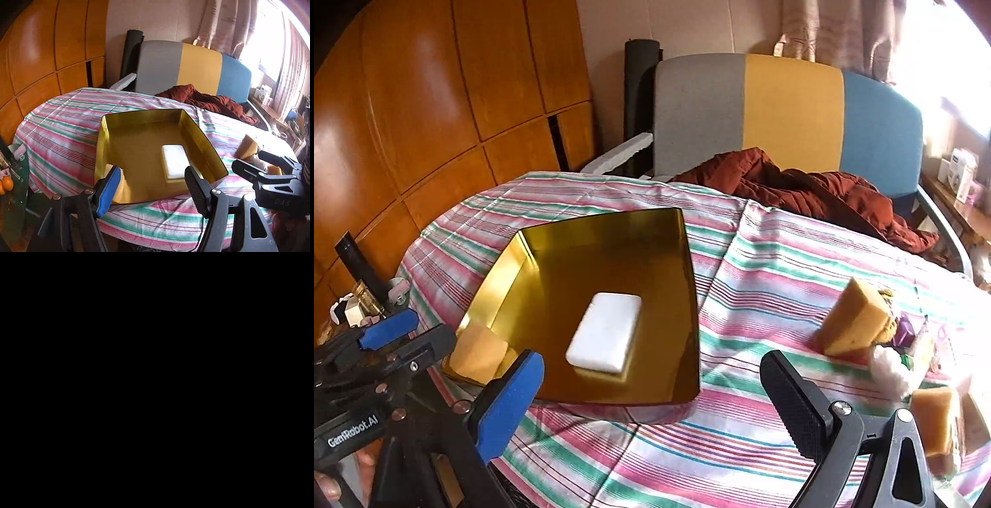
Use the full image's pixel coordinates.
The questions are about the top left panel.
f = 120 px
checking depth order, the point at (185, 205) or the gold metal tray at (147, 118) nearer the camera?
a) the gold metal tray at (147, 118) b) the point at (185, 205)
b
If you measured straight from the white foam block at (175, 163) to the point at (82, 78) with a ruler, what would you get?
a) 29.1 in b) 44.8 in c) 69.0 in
b
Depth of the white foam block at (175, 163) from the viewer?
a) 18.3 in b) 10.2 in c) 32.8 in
b
